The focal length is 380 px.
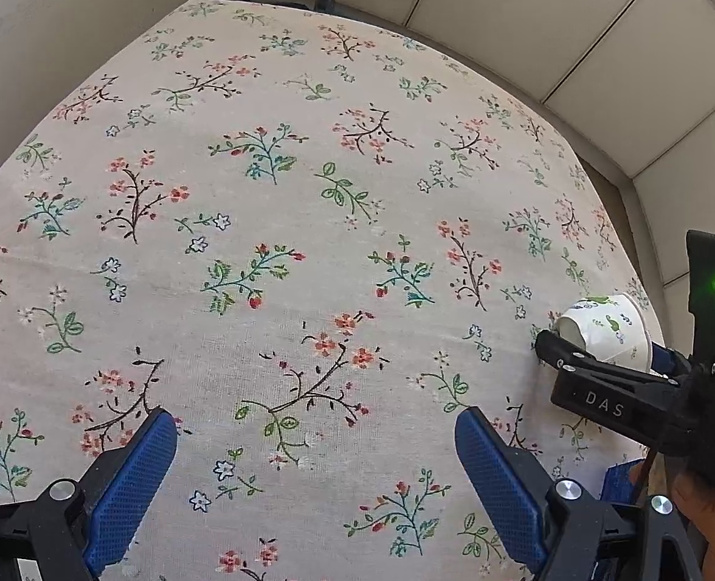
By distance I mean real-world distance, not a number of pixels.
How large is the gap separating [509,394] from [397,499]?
0.306 ft

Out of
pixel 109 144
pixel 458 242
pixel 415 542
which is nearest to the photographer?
pixel 415 542

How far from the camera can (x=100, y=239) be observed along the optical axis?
0.155 metres

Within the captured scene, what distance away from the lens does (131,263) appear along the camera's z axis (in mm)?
158

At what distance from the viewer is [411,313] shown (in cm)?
20.3

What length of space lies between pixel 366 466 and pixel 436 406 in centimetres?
5.0

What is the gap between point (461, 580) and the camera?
0.153m

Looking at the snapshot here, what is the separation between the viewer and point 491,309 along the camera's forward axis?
0.739 feet

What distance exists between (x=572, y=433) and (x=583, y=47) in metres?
0.887

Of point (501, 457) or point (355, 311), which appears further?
point (355, 311)

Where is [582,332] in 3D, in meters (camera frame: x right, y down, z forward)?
(0.146, 0.024, 0.210)

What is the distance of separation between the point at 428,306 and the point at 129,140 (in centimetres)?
20.3

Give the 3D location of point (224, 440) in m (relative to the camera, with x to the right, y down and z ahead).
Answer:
(-0.056, 0.064, 0.144)

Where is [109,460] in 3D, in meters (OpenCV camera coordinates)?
(-0.061, 0.042, 0.072)

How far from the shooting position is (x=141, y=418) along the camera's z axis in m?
0.135

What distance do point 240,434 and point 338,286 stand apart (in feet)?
0.289

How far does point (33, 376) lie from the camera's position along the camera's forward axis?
120 mm

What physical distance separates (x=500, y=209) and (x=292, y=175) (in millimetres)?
150

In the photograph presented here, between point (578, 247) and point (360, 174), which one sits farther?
point (578, 247)

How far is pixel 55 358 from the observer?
0.128 meters

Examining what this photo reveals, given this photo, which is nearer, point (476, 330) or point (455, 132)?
point (476, 330)

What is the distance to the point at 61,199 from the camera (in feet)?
0.502

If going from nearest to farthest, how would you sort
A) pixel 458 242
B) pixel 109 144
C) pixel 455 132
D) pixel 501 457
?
1. pixel 501 457
2. pixel 109 144
3. pixel 458 242
4. pixel 455 132
